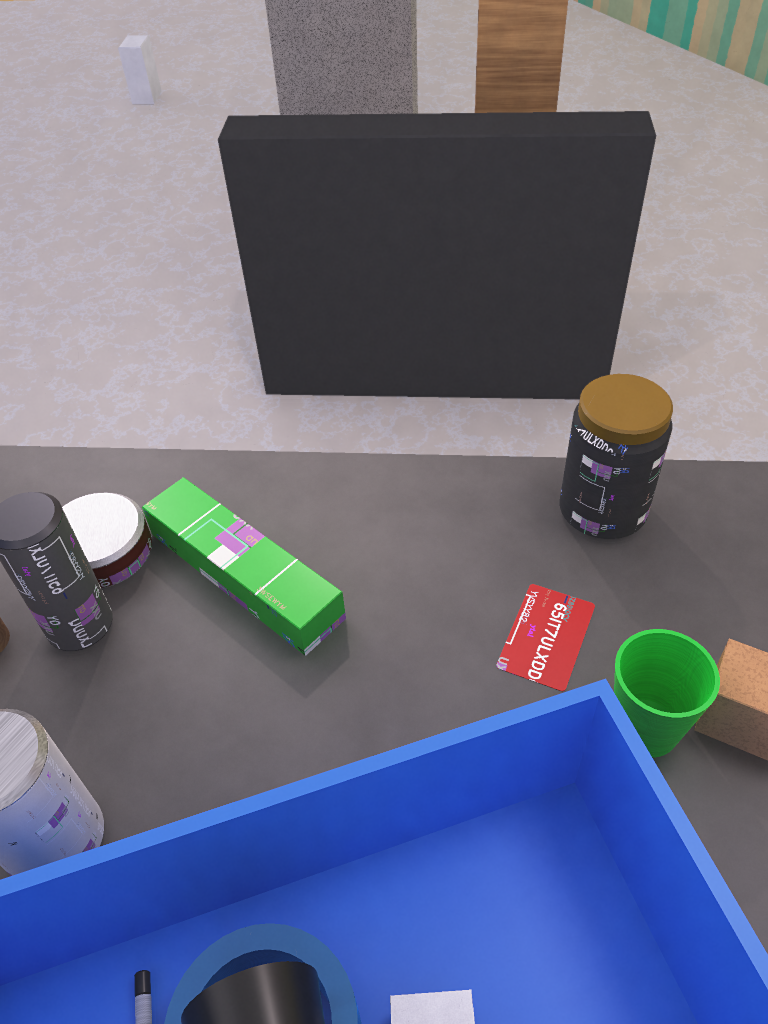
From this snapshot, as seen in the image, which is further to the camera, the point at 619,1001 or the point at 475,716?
the point at 475,716

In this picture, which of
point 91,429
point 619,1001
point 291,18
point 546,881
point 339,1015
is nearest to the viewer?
point 339,1015

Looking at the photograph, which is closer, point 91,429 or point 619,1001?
point 619,1001

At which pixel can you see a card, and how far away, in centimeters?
[546,637], 66.5 centimeters

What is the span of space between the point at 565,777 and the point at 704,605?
20.0 centimetres

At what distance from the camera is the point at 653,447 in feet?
2.131

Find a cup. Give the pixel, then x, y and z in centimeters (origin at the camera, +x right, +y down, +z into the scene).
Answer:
(664, 685), at (19.8, 12.2, 60.6)

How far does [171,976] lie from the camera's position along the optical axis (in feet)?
1.690

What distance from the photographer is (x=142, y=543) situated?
0.718 meters

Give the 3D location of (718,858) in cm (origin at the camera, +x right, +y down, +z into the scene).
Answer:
(21.4, 22.2, 55.0)

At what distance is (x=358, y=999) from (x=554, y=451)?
65.72 inches

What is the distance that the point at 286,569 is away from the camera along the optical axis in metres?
0.674

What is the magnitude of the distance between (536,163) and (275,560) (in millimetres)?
1339

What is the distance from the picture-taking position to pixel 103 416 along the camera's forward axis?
2.214m

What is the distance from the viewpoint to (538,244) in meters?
1.860

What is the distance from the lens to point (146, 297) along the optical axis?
256.6 cm

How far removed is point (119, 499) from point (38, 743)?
28.6 centimetres

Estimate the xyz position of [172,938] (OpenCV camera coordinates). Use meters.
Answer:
(-0.130, 0.263, 0.529)

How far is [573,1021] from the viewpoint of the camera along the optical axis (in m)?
0.491
